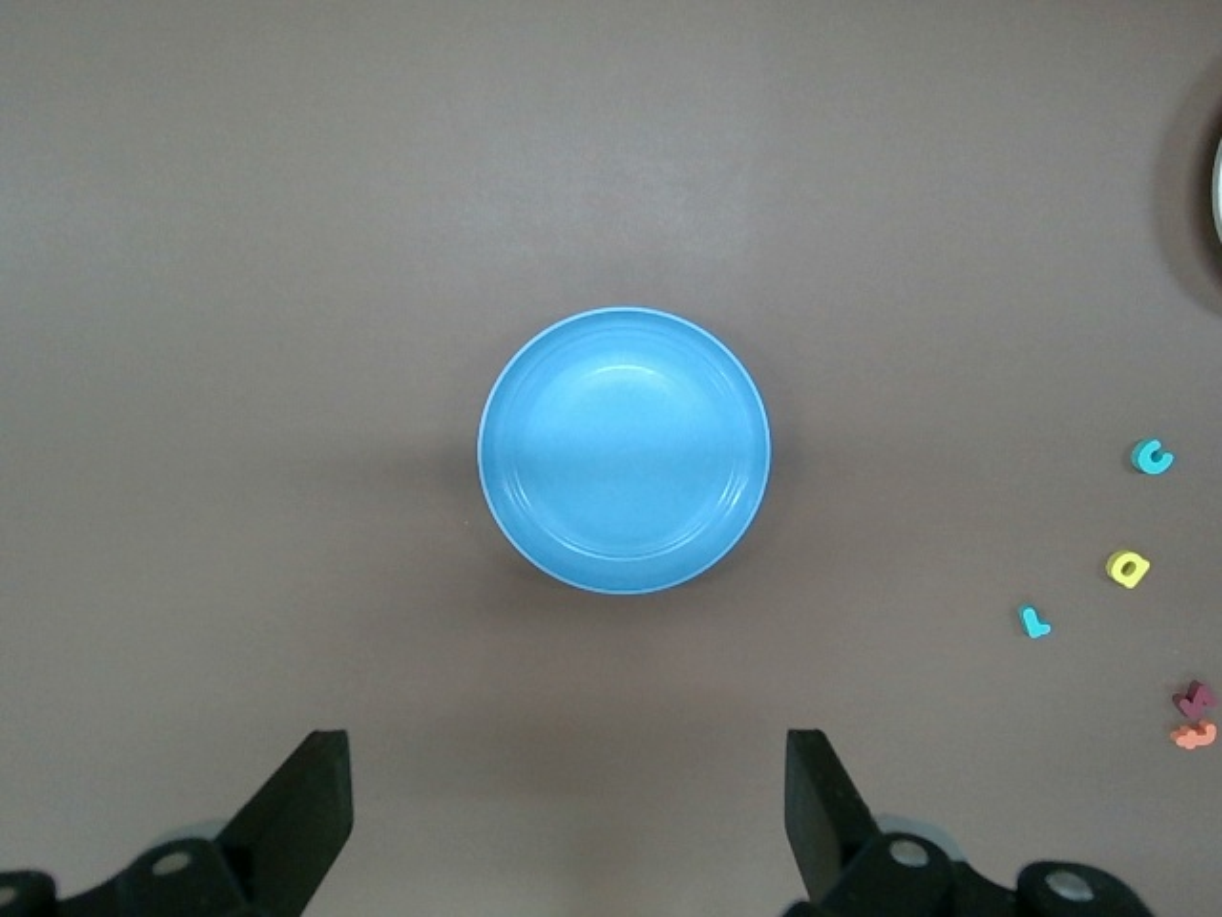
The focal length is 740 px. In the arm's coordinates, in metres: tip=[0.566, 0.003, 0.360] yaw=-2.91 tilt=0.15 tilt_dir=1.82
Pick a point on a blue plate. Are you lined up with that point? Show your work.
Blue plate: pixel (625, 449)
Where the gripper would land: (600, 436)
Error right in the picture ≈ 0.017 m
Error up in the picture ≈ -0.010 m
Picture right, in the arm's axes = (cos(yaw), sin(yaw)) = (cos(-2.91), sin(-2.91)) = (-0.973, -0.230)
Picture up, in the arm's axes = (-sin(yaw), cos(yaw)) = (0.230, -0.973)
Move = error right * picture right + error up * picture up = 0.017 * (-0.973, -0.230) + (-0.010) * (0.230, -0.973) = (-0.019, 0.006) m
New position = tip + move = (0.566, 0.003) + (-0.019, 0.006) = (0.547, 0.009) m
Distance to move = sqrt((-0.019)^2 + 0.006^2) = 0.01992 m
Lined up (within 0.02 m)? 0.01992 < 0.02, so yes
